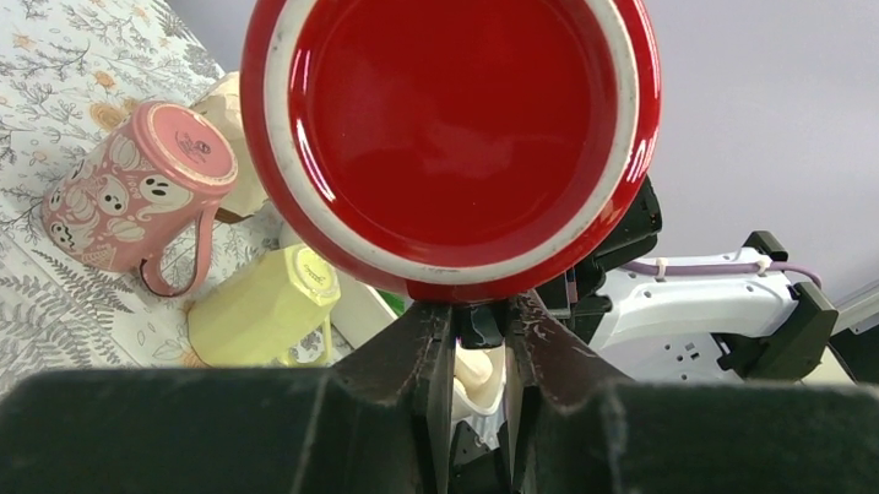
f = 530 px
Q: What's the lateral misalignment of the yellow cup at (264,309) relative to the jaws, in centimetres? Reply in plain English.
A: The lateral shift required before the jaws line up with the yellow cup at (264,309) is 17 centimetres to the left.
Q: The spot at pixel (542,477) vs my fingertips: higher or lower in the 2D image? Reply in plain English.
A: The spot at pixel (542,477) is lower in the 2D image.
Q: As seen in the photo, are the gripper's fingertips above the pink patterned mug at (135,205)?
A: No.
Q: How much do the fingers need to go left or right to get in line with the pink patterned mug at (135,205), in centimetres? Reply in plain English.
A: The lateral offset of the pink patterned mug at (135,205) from the gripper fingertips is 25 centimetres to the left.
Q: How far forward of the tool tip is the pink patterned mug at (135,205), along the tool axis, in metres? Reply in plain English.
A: Counting only the direction the gripper points, the pink patterned mug at (135,205) is ahead of the jaw tips by 0.16 metres.
